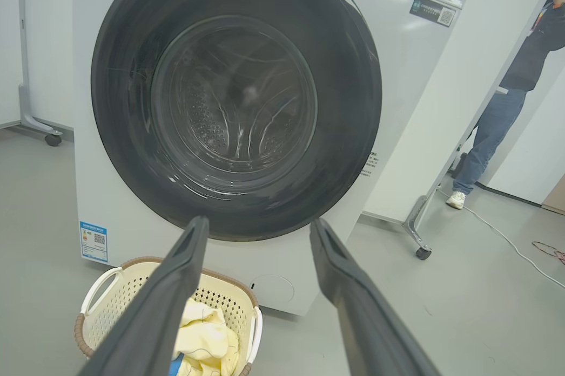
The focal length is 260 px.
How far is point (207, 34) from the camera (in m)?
0.445
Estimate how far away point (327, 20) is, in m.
0.375
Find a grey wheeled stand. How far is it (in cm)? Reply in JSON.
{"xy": [424, 250], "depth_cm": 121.5}
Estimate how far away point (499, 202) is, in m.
2.820
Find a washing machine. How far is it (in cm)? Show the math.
Pixel: (232, 90)
Opposite edges: (75, 156), (379, 156)
Apparent size = 379 - 75 = 304 px
True size: about 61.0 cm
Distance from the camera = focal length * true size / apparent size = 260 * 61.0 / 304 = 52.2 cm
